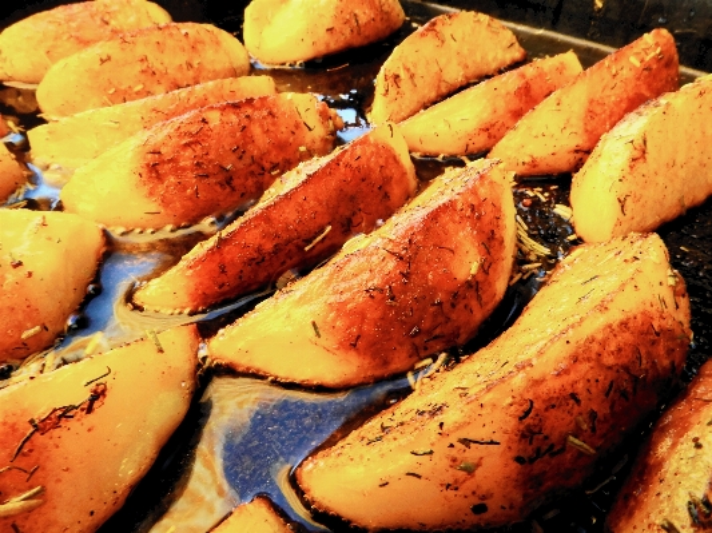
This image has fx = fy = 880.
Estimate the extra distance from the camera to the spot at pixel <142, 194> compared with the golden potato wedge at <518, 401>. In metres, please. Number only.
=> 0.064
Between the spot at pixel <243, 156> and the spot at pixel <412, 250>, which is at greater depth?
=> spot at pixel <243, 156>
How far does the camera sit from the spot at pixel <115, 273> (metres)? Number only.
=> 0.208
